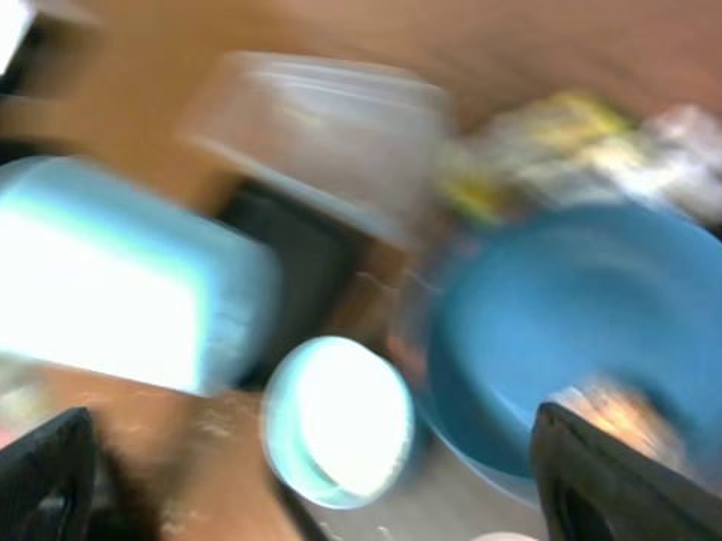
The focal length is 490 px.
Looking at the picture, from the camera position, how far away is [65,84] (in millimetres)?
816

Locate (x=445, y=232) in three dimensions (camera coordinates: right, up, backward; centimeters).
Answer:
(7.7, 3.6, -46.3)

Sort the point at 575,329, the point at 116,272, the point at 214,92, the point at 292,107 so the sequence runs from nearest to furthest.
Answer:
the point at 116,272, the point at 575,329, the point at 292,107, the point at 214,92

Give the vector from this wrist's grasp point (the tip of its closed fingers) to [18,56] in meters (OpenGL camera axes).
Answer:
(-0.137, 0.126, -0.099)

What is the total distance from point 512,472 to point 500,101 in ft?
1.16

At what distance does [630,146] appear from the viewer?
0.38m

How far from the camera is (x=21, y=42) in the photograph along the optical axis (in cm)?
19.1

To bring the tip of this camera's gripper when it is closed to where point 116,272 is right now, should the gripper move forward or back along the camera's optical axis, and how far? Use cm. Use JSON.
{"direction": "forward", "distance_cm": 10.1}

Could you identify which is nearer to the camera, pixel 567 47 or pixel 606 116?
pixel 606 116

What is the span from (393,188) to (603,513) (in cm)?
45.6

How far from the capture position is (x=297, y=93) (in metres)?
0.63

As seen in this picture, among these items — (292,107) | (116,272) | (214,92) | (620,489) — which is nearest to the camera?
(620,489)

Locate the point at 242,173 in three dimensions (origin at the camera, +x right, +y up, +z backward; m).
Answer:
(-0.173, 0.142, -0.700)

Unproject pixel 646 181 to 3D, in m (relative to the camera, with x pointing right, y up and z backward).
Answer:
(0.183, 0.058, -0.331)

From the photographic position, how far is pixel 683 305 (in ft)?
1.08

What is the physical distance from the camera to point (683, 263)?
322mm

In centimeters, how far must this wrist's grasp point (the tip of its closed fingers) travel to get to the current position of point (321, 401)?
34.0

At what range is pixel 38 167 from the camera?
0.20 m

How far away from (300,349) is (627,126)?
350 millimetres

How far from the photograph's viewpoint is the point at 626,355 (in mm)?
340

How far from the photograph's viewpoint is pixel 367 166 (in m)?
0.56

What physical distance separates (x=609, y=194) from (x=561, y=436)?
0.949 feet

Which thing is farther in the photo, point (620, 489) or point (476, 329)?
point (476, 329)

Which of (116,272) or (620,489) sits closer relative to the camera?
(620,489)

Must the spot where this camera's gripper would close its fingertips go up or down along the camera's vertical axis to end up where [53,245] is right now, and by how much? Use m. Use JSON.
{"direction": "up", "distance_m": 0.045}

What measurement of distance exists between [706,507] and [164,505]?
546mm

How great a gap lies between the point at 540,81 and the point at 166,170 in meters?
0.64
